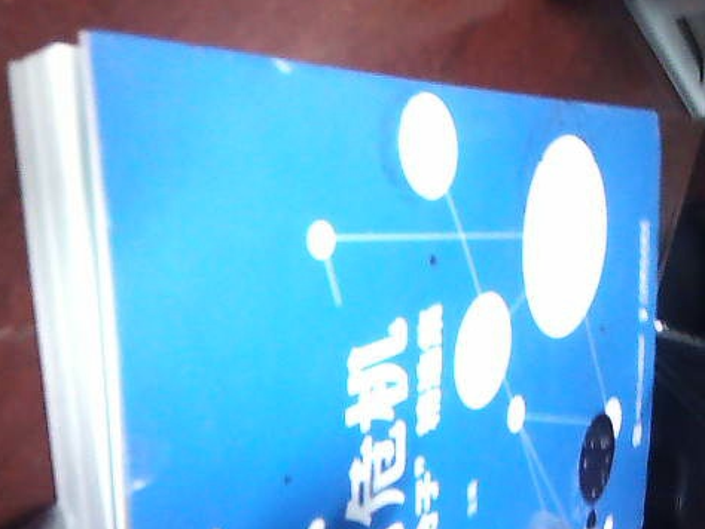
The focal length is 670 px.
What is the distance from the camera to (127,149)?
3.57 inches

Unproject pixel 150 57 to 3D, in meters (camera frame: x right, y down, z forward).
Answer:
(-0.027, -0.028, 0.093)

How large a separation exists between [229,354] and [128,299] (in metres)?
0.020

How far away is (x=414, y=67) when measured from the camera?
16.7 cm

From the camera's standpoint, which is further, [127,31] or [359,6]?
[359,6]

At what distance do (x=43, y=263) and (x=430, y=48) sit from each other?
115 millimetres

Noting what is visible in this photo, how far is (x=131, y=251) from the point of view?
92 millimetres

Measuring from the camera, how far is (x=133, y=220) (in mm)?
92

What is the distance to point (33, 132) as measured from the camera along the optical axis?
3.62 inches

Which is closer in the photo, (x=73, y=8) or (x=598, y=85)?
(x=73, y=8)

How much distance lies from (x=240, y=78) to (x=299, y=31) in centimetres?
3.7

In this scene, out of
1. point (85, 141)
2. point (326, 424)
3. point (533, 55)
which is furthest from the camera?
point (533, 55)

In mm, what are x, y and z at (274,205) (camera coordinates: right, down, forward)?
(-13, -10, 111)

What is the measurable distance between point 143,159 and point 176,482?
4.7cm

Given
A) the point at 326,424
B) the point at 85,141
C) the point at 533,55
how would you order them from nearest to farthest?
the point at 85,141 < the point at 326,424 < the point at 533,55

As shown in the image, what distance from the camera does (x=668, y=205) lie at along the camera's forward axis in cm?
34.9

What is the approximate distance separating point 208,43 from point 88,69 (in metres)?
0.036

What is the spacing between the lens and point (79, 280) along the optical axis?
9.1 centimetres

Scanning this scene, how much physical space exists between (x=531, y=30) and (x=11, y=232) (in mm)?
178

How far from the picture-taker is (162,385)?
0.097 m

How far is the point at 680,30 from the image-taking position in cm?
35.1

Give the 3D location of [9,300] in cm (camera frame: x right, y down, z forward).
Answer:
(-4.7, 0.5, 9.4)
